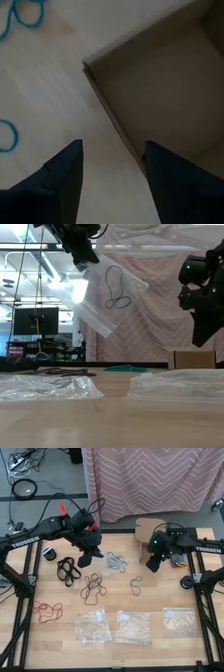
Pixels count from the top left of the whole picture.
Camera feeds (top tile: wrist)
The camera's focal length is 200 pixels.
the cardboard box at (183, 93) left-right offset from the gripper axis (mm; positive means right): +66
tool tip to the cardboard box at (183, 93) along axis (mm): 66
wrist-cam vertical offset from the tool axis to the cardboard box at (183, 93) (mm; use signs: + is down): -12
